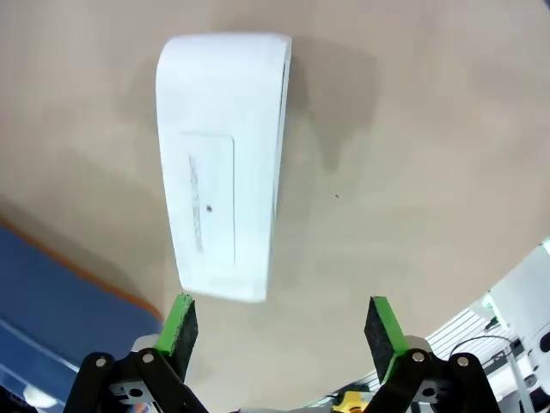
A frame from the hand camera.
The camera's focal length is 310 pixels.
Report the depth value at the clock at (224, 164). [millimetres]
about 113 mm
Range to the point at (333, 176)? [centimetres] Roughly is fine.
about 20 cm
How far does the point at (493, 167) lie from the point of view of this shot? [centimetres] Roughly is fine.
about 18 cm
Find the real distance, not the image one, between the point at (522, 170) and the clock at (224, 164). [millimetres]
about 221 mm
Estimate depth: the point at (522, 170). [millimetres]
about 184 mm
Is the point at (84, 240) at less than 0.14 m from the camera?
no
